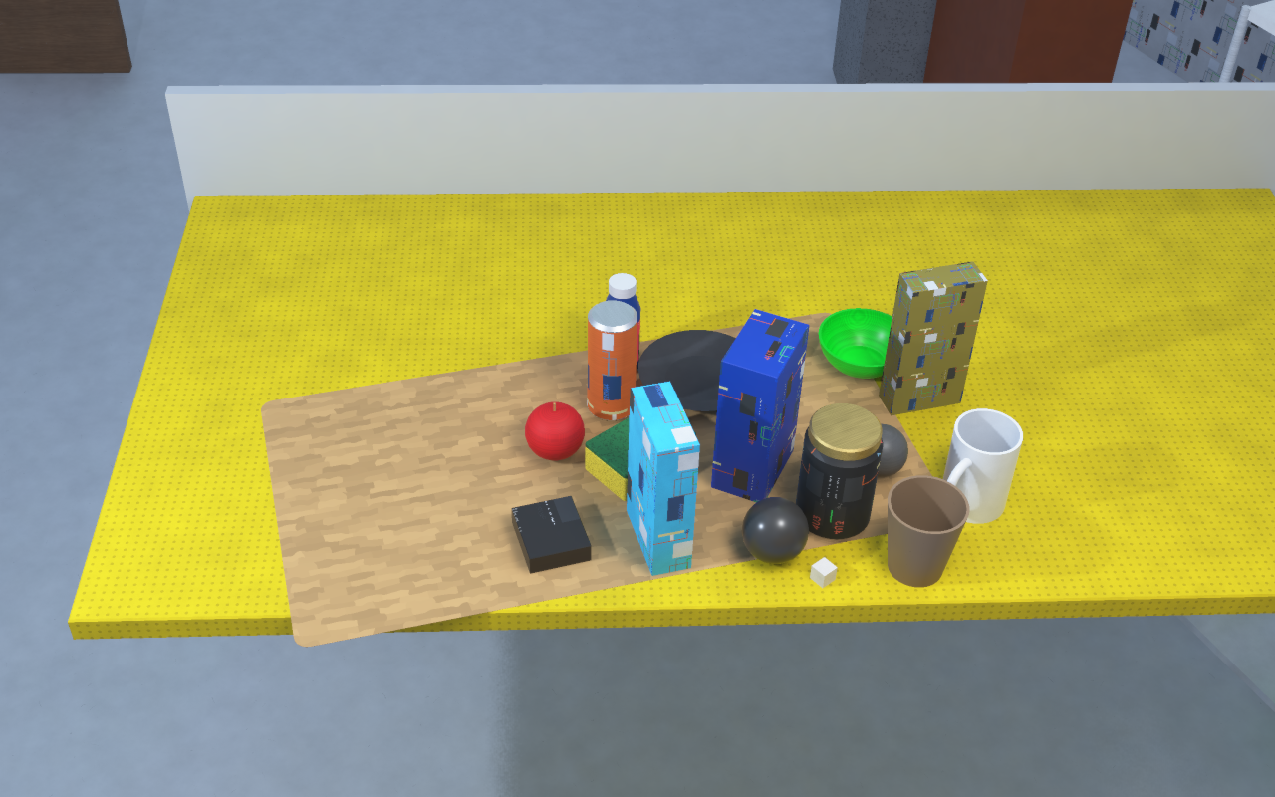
Less than 300 cm from the camera: is that where the mug @ <982, 467> is? Return a boolean.
=> True
How far is the point at <252, 749> from me, looking through this camera?
=> Approx. 235 cm
Give me the range from the camera to the box @ <931, 337>.
=> Approx. 164 cm
What distance separates the can @ <611, 359> from the camera?
=> Approx. 162 cm
depth of the point at <294, 104>
=> Approx. 191 cm
What's the as-the-crow-flies distance from the box @ <931, 337> to the mug @ <982, 467>?
=> Approx. 18 cm
I'd like the distance from the camera to the point at <690, 377>.
=> Approx. 174 cm
Which one is deeper in the image, the point at <625, 418> or the point at <133, 772>?
=> The point at <133, 772>
